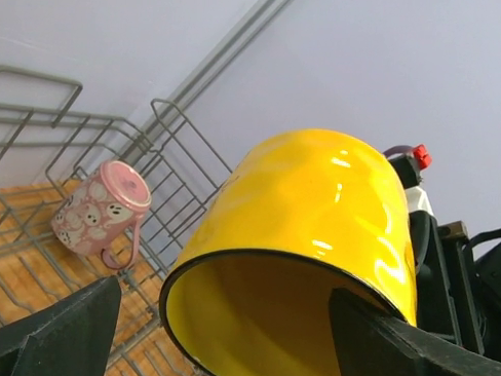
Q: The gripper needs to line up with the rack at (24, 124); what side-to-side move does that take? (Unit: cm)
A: Left: 25.3 centimetres
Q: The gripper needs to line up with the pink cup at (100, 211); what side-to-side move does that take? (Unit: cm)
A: Left: 16.7 centimetres
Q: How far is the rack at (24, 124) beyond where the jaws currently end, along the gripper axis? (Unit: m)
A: 0.335 metres
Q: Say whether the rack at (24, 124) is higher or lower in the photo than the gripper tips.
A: Higher
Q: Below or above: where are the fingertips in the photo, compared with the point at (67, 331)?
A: Above
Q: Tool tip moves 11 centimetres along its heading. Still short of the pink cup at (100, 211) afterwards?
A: Yes
